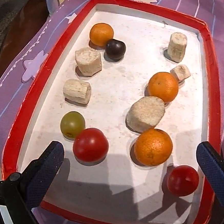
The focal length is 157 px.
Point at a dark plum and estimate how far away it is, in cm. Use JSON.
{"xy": [115, 49], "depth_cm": 18.9}
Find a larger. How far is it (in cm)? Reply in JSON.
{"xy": [90, 144], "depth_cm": 12.7}
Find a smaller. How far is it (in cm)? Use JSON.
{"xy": [183, 180], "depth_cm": 12.1}
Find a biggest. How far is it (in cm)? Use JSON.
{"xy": [145, 113], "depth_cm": 14.5}
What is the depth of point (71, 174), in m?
0.138
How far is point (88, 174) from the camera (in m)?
0.140
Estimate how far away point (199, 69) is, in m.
0.214
